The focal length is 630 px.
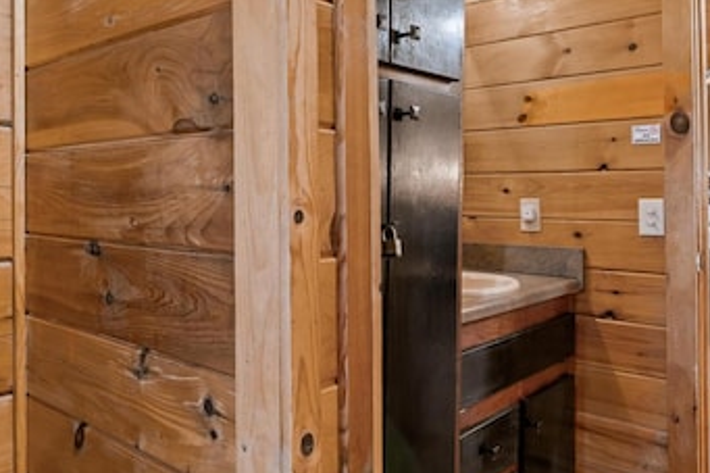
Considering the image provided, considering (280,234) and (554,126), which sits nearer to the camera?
(280,234)

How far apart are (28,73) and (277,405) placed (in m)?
0.97

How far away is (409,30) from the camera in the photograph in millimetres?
1467

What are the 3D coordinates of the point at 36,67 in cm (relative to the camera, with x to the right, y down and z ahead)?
(-65, -34, 128)

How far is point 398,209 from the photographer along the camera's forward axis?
1.44m

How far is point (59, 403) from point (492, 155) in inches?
75.5

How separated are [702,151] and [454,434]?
4.33 ft

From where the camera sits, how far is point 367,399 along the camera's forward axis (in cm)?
86

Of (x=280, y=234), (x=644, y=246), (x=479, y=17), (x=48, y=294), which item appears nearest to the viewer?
(x=280, y=234)

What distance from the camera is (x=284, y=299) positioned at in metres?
0.74

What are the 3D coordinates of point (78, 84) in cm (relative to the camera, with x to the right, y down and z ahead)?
(-50, -28, 115)

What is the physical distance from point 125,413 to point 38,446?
0.40 m

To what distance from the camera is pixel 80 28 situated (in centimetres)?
113

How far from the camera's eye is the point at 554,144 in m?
2.45

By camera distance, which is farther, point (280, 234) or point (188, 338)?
point (188, 338)

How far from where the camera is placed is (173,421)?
0.94 metres

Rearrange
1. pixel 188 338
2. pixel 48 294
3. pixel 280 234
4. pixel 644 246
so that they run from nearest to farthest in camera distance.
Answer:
pixel 280 234
pixel 188 338
pixel 48 294
pixel 644 246

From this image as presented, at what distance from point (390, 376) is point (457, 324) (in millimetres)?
281

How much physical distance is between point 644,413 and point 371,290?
1.84m

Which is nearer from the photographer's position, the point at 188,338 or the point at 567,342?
the point at 188,338

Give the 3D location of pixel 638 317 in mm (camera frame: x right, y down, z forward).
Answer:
(1018, 288, 2278)

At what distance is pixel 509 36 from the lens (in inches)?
101

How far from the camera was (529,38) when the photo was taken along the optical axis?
8.20 ft
